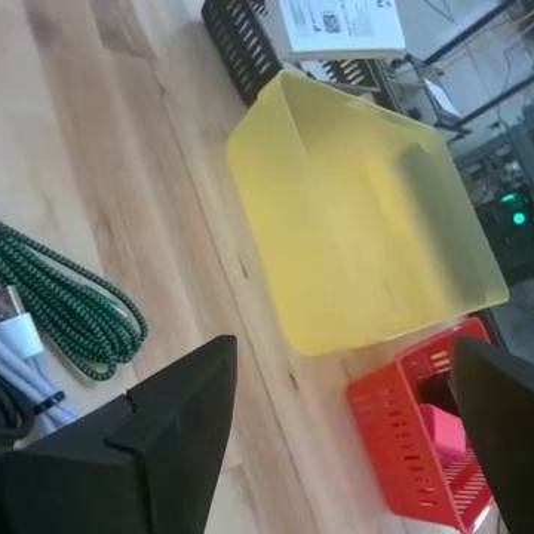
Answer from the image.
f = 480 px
Q1. To slide the yellow bin @ column 380, row 266 toward the centre of the photo, which side of it should you push on, right or left? Answer in JSON.
A1. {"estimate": "right"}

Q2. If the gripper is at the image centre, which way, left or right, must it move in the image to get away from the yellow bin @ column 380, row 266? Answer in JSON.
A2. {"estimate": "left"}

